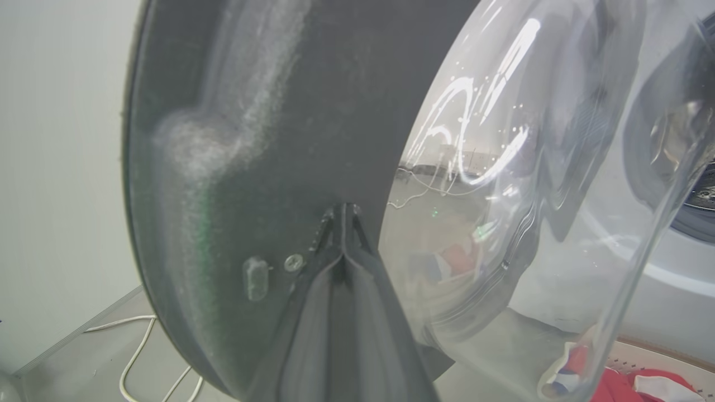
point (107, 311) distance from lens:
72 centimeters.
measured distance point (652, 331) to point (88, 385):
110 centimeters.
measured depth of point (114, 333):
67 centimeters.
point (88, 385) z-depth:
56 centimeters.
